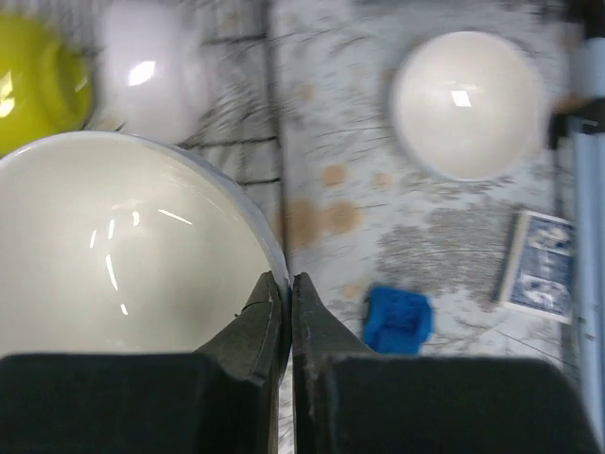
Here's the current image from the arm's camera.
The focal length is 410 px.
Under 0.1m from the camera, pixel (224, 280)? No
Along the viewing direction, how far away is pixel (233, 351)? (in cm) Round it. About 8cm
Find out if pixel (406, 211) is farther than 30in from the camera No
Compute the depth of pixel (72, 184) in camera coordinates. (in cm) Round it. About 14cm
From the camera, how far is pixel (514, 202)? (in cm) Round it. About 39cm
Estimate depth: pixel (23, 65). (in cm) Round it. About 26cm
